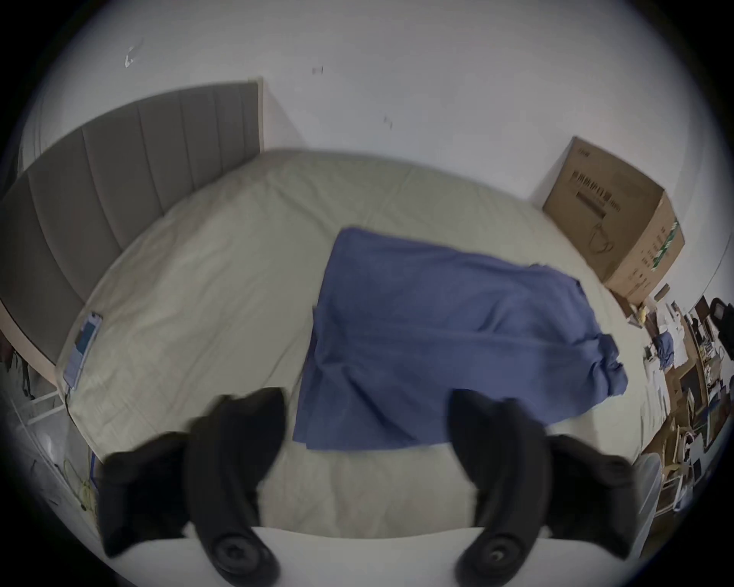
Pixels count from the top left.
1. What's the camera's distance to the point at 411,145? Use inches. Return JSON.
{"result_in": 32.1}
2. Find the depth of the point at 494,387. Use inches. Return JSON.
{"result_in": 8.8}
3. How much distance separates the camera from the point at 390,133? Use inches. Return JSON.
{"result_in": 30.8}
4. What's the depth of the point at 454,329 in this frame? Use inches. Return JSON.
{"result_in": 10.9}
